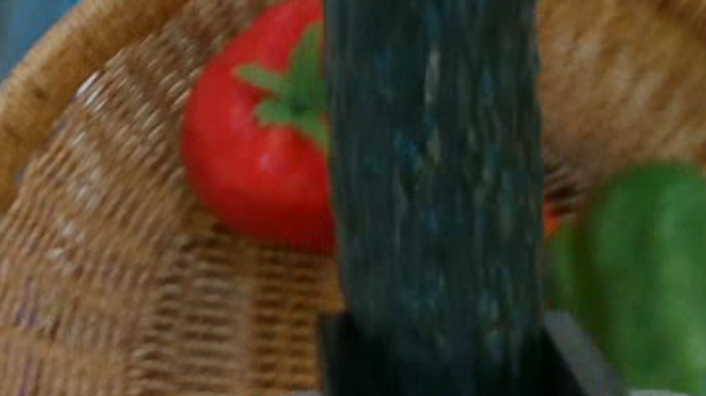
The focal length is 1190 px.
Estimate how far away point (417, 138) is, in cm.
15.7
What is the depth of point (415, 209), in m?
0.16
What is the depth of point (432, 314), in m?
0.16
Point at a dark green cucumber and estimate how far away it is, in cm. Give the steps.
Position in the image: (432, 64)
Edges: (331, 137), (538, 128)
Size in the image = sqrt((538 - 331)^2 + (137 - 128)^2) = 207 px
Physical size ≈ 2.8 cm
Distance = focal length * physical size / size in the image = 1190 * 2.8 / 207 = 16.1 cm
